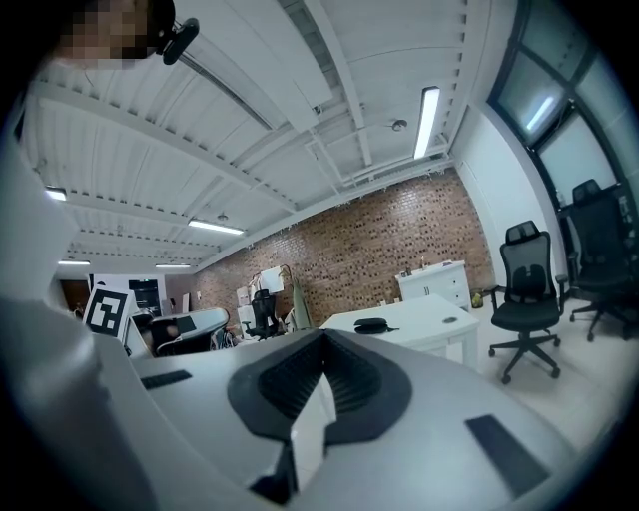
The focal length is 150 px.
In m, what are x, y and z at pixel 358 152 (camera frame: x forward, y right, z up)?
(2.175, 0.608, 1.718)

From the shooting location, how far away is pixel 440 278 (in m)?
1.787

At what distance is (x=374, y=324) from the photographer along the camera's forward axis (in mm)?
635

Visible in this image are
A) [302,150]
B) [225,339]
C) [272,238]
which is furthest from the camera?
[272,238]

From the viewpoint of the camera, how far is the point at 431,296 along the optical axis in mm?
861

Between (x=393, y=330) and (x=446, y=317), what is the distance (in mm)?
243

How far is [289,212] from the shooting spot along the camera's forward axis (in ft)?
11.354

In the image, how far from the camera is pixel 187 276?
17.972 feet

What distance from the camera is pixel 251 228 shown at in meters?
3.841

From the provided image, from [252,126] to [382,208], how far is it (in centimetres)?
239.2

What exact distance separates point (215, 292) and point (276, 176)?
437.9 cm

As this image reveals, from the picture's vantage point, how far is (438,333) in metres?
0.436

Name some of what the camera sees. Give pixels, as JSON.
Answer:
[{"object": "glasses case", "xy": [371, 326]}]

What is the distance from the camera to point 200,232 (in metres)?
3.219

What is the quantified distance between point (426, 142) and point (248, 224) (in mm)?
4047

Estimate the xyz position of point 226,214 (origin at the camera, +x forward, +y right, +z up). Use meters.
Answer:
(2.927, -2.097, 0.922)

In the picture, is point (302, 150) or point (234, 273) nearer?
point (302, 150)

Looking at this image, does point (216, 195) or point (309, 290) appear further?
point (309, 290)
